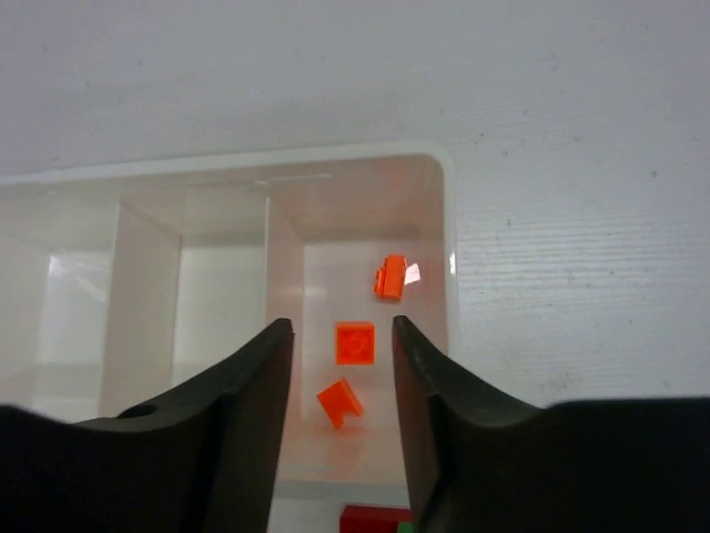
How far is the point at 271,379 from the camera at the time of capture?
113mm

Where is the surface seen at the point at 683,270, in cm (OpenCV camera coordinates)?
(18.2, 0.0, 24.2)

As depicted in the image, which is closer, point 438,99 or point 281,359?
point 281,359

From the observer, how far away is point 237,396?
84mm

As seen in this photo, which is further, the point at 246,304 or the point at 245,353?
the point at 246,304

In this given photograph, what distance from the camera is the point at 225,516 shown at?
0.248 ft

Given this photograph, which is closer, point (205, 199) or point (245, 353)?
point (245, 353)

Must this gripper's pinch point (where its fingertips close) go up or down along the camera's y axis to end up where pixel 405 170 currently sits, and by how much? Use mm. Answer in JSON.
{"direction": "up", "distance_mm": 63}

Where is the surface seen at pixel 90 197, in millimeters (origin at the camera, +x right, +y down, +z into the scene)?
(-142, -39, 231)

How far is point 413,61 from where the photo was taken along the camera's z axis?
0.961ft

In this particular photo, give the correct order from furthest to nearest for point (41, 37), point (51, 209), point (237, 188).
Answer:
1. point (41, 37)
2. point (51, 209)
3. point (237, 188)

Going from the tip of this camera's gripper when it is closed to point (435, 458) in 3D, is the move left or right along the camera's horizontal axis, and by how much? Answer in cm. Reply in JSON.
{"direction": "right", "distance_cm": 1.7}

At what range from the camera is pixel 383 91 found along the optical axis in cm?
29.3

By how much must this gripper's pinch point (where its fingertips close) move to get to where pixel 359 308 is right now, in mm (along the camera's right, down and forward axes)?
(7, 4, 117)

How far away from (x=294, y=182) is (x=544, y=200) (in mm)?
151

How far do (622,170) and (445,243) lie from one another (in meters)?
0.155

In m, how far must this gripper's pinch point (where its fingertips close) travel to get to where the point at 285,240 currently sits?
0.103

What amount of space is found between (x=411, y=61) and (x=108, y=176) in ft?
0.660

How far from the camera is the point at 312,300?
27.1cm

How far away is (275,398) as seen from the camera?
0.118 meters

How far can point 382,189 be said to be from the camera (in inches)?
8.38

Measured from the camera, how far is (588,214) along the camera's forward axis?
0.840 ft

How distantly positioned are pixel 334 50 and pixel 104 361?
244 mm

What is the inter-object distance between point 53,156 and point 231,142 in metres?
0.147

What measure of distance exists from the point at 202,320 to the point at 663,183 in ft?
0.957

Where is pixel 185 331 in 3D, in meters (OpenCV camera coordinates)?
(-0.111, 0.040, 0.283)

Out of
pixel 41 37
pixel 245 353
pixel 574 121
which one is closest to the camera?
pixel 245 353
